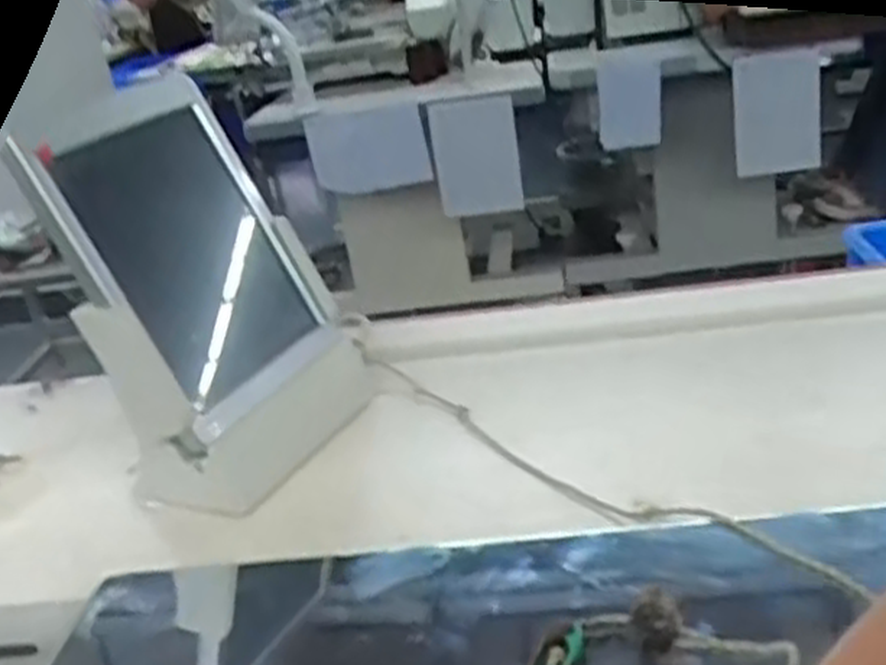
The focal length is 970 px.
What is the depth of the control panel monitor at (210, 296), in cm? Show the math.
Edges: (109, 94), (267, 497)
Actual size ~ 28.2 cm
Size in pixels = sqrt((267 - 109)**2 + (497 - 94)**2) = 433 px
Depth = focal length * actual size / size in pixels = 970 * 28.2 / 433 = 63.2 cm
